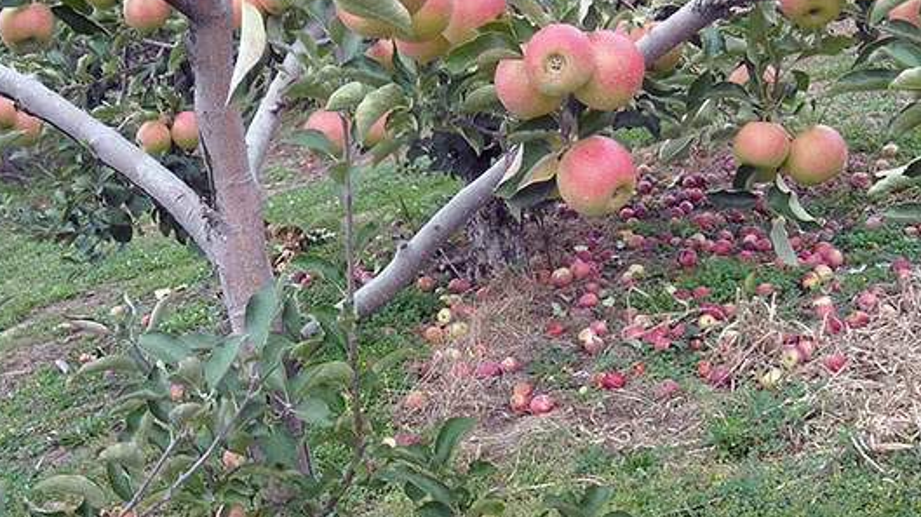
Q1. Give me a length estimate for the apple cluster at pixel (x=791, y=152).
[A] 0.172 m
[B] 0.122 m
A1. [B] 0.122 m

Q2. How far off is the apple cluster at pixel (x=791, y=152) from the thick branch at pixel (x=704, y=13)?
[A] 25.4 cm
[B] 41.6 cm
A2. [A] 25.4 cm

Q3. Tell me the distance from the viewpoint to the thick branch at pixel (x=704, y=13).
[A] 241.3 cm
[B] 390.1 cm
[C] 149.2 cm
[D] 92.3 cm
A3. [C] 149.2 cm

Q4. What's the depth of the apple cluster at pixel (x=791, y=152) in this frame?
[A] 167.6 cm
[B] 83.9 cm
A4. [A] 167.6 cm

